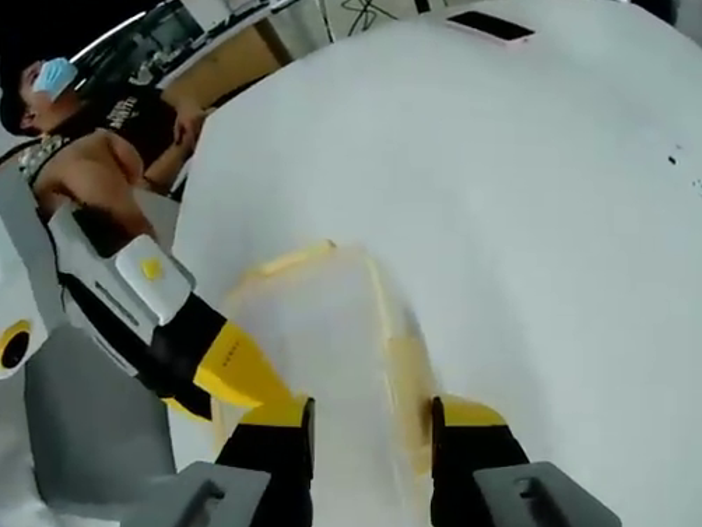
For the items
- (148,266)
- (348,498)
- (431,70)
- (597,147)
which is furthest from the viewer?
(431,70)

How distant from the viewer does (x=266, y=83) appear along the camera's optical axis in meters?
0.48

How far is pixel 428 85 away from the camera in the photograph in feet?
0.98

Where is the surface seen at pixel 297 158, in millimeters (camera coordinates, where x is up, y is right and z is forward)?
(120, -62, 321)

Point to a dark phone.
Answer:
[491,23]

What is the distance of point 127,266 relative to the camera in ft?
0.26

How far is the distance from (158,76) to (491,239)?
2371 millimetres

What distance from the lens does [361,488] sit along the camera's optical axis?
0.16m

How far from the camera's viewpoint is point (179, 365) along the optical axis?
0.280 ft

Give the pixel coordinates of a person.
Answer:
[84, 168]

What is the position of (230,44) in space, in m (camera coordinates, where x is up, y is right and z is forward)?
(1.336, -0.754, 1.321)

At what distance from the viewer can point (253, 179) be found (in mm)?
339

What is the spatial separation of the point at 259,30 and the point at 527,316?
79.54 inches

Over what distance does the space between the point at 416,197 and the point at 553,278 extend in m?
0.13

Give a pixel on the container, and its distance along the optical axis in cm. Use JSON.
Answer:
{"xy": [327, 334], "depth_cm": 21.8}

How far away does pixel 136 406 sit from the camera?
24.0 cm

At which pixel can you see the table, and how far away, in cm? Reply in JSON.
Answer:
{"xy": [551, 181], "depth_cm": 19.6}

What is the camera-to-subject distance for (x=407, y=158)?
0.26m

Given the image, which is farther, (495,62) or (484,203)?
(495,62)

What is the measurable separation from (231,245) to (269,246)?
2.24 inches

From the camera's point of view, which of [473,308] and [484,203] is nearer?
[473,308]
